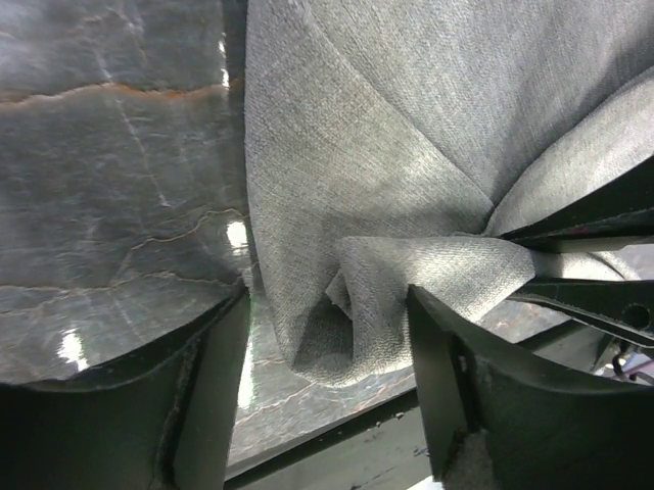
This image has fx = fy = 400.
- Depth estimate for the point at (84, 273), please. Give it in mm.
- 117 mm
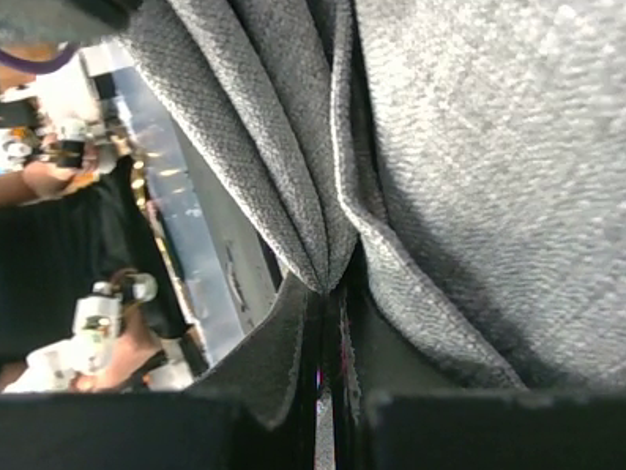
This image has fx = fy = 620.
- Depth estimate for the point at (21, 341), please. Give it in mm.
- 965 mm
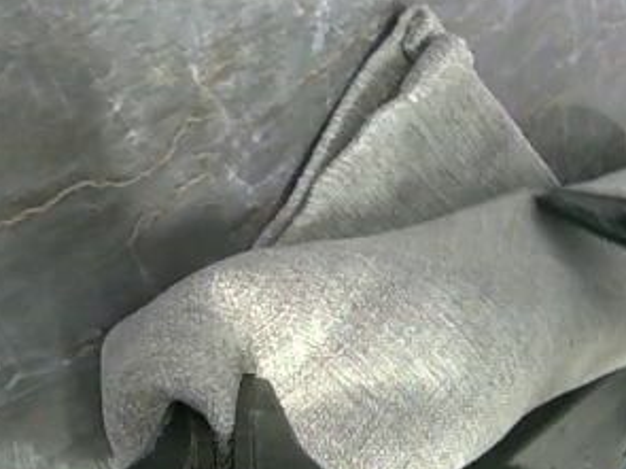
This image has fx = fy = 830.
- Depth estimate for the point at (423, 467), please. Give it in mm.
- 176 mm
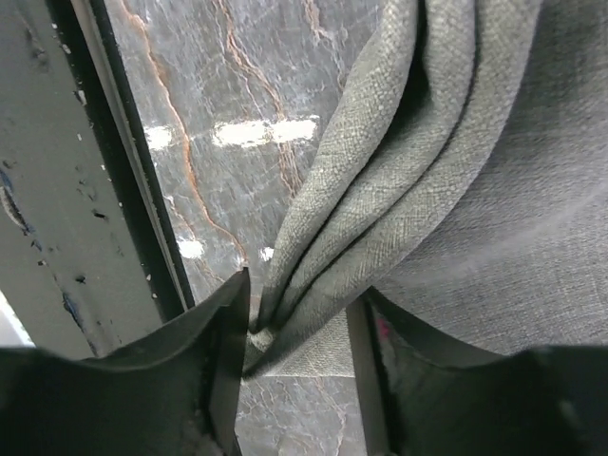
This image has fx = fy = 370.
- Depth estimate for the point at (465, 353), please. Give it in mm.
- 71 mm
